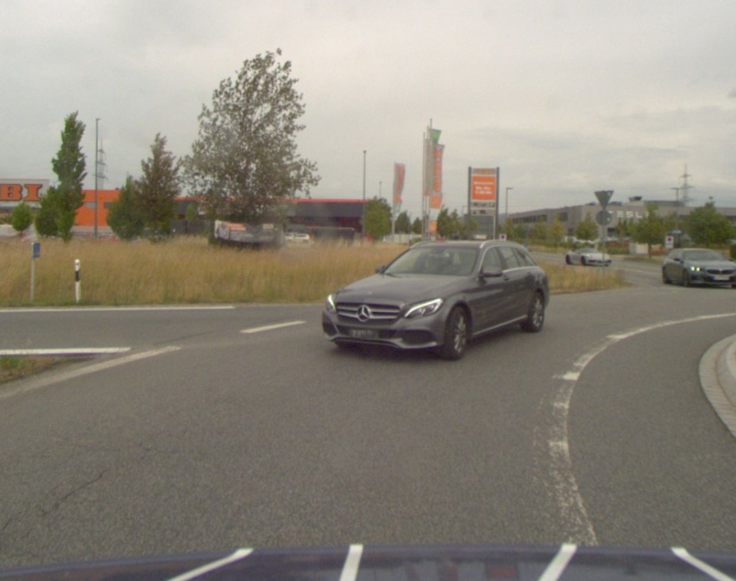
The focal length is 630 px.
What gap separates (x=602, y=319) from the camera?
12675 millimetres

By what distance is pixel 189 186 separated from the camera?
101 feet

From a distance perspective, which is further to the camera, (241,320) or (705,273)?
(705,273)

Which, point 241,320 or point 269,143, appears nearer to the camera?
point 241,320

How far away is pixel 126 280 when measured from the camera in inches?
717

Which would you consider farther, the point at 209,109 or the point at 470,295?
the point at 209,109

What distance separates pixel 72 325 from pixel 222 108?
22.3 m

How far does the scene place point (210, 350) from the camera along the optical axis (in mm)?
9014

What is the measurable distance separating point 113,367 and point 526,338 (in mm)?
6111

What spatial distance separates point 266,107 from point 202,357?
87.8ft

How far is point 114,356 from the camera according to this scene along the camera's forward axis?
340 inches

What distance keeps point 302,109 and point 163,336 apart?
78.5 feet

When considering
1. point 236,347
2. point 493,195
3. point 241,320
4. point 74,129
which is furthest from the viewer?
point 493,195

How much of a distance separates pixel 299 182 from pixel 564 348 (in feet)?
78.3

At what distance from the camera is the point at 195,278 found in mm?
18249

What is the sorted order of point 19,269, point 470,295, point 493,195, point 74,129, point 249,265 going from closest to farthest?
point 470,295 → point 19,269 → point 249,265 → point 74,129 → point 493,195

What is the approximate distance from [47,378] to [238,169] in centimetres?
2390

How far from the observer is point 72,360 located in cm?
832

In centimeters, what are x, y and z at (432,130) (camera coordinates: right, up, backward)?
(420, 1067, -4114)

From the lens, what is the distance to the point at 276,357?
8.60 meters

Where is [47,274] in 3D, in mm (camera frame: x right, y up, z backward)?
(-9716, 514, -18846)

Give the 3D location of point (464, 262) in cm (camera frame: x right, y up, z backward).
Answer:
(146, 44, -963)

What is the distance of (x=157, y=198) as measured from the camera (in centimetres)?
3422
